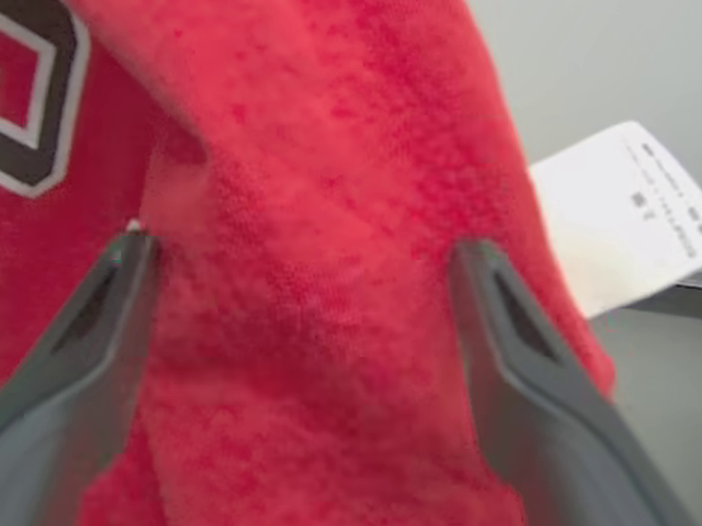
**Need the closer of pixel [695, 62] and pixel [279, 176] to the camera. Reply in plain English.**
Checking pixel [695, 62] against pixel [279, 176], the one with less depth is pixel [279, 176].

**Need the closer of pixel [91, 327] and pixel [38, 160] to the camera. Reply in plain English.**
Checking pixel [91, 327] against pixel [38, 160], the one with less depth is pixel [91, 327].

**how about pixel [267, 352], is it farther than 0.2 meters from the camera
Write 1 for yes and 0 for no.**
0

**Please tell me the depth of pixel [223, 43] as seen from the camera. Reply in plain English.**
The scene depth at pixel [223, 43] is 0.094 meters.

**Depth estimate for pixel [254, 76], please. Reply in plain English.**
The camera sees pixel [254, 76] at a depth of 0.096 meters.

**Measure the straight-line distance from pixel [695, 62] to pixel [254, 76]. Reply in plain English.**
The Euclidean distance from pixel [695, 62] to pixel [254, 76] measures 0.641 meters.

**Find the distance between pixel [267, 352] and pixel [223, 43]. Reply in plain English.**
distance from pixel [267, 352] to pixel [223, 43] is roughly 0.044 meters

